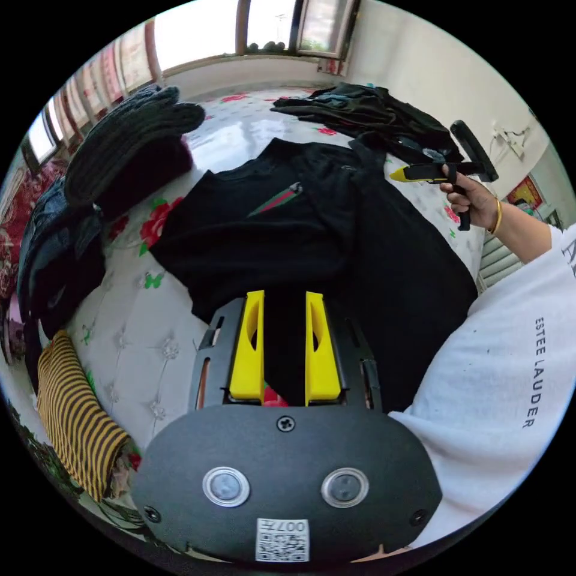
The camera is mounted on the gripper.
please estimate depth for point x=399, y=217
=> 37.9 centimeters or so.
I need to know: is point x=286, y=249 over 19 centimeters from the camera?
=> yes
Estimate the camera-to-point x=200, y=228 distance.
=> Estimated at 30.2 centimeters.
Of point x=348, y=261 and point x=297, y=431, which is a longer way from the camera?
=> The more distant is point x=348, y=261.
